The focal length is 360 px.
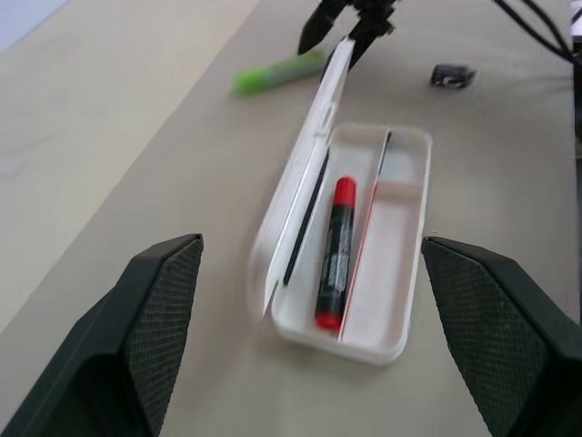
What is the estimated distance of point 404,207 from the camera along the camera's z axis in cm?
26.6

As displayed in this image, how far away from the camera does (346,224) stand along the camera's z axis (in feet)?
0.815

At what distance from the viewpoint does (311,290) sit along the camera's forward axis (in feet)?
0.801

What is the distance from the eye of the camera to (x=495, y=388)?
6.9 centimetres

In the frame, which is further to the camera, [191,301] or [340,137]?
[340,137]

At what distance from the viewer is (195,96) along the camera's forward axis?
41.2 cm

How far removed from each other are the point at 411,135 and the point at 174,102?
270 mm

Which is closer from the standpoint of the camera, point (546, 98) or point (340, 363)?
point (340, 363)

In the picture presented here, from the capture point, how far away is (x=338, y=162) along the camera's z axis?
0.998 ft

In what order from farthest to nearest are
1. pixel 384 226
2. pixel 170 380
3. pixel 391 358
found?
1. pixel 384 226
2. pixel 391 358
3. pixel 170 380

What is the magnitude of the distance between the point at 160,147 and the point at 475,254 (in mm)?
353

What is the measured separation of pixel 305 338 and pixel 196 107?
28.8 cm

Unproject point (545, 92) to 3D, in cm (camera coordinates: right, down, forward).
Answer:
(22.1, -11.1, 30.7)

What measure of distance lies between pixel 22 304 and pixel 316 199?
0.839 ft

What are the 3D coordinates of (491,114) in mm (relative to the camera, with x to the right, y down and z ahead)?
(172, -91, 304)

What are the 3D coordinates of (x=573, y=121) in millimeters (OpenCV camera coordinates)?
(229, -80, 287)

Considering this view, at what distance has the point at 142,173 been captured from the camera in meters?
0.355

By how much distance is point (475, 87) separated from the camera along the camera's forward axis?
324 mm

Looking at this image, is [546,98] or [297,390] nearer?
[297,390]

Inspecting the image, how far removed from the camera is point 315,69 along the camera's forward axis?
1.233 feet

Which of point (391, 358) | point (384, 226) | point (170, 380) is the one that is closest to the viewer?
point (170, 380)

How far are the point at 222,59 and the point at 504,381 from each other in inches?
18.05

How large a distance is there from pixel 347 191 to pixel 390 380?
0.129m
